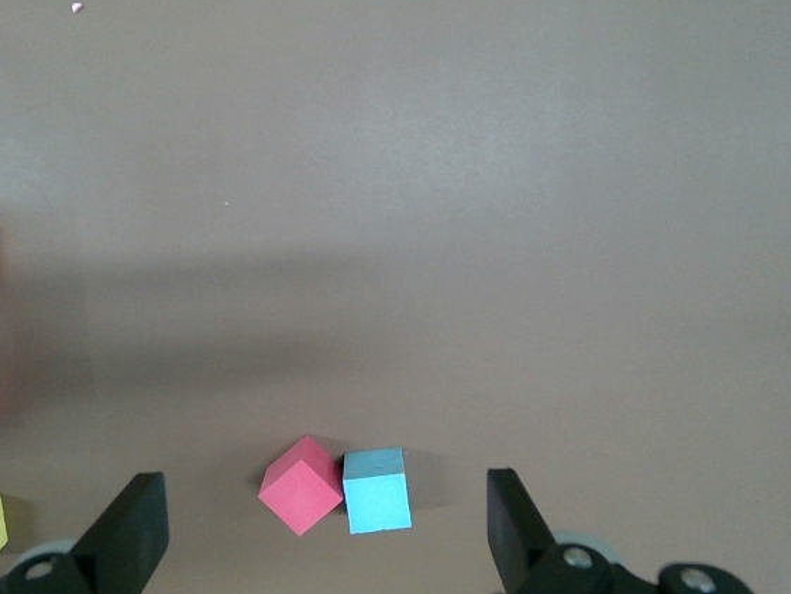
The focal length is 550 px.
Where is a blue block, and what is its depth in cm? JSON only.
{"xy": [375, 484], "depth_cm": 53.5}
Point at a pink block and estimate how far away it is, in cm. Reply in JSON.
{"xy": [302, 484], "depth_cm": 53.1}
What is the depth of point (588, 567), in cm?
10.1
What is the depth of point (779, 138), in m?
0.538
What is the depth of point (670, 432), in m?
0.585
